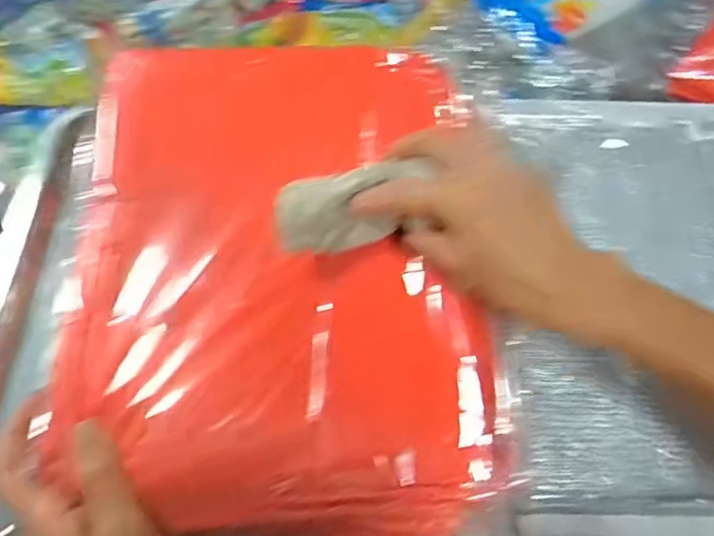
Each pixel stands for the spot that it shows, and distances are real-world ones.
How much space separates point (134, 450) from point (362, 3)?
0.586 metres

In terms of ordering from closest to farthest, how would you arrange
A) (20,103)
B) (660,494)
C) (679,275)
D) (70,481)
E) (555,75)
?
(70,481), (660,494), (679,275), (555,75), (20,103)

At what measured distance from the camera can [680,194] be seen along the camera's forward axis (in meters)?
0.454

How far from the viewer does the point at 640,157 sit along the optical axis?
1.541 feet

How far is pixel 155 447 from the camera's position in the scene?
0.339 metres

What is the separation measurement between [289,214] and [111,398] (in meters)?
0.149

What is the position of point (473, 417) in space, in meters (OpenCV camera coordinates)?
(0.066, 0.084, 0.334)

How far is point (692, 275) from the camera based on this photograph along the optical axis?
431mm

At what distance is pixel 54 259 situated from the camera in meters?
0.442

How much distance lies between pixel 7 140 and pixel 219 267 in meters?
0.378

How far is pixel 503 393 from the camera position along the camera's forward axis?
1.167 ft

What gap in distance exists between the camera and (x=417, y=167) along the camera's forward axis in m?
0.345

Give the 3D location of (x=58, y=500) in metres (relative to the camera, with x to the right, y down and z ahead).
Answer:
(-0.156, 0.120, 0.317)

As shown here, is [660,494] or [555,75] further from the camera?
[555,75]

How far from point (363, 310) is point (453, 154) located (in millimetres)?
110

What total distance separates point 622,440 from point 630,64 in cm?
37.3

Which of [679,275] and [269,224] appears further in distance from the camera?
[679,275]

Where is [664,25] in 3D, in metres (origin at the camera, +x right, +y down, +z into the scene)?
(0.310, -0.245, 0.559)

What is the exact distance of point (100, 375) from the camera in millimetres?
344

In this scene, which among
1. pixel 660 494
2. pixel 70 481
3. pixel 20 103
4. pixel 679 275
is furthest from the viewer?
pixel 20 103

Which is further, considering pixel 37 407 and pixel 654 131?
pixel 654 131

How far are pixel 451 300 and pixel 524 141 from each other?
210mm

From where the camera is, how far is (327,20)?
2.147 feet
